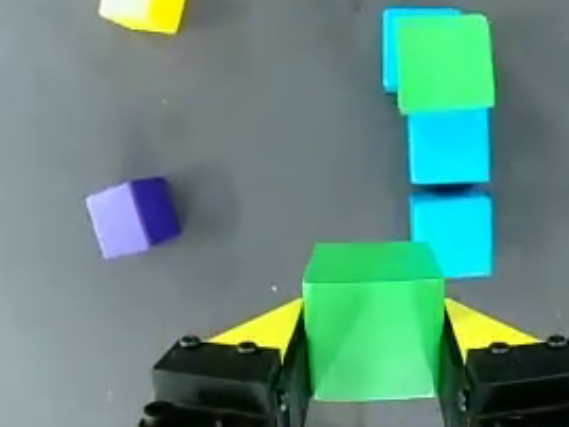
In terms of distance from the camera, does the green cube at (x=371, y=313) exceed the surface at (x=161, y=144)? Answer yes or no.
No
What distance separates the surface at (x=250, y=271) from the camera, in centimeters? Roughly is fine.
21 centimeters, roughly.
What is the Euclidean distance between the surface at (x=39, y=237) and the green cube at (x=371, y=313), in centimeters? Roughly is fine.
Best guess: 24 centimeters.
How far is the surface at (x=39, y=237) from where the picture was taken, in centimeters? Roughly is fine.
I'd say 25 centimeters.
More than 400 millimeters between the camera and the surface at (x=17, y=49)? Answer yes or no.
No
